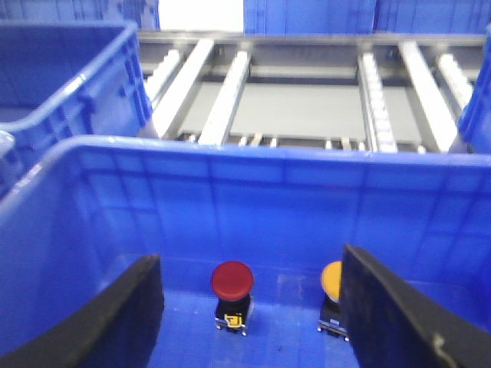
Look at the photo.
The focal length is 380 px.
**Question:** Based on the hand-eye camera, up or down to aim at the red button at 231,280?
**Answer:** Down.

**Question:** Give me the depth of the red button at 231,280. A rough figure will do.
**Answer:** About 34cm.

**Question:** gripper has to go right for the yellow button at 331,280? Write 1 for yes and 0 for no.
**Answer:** 1

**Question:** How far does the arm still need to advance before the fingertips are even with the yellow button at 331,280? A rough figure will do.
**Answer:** About 18cm.

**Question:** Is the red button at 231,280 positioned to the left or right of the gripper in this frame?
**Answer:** Left.

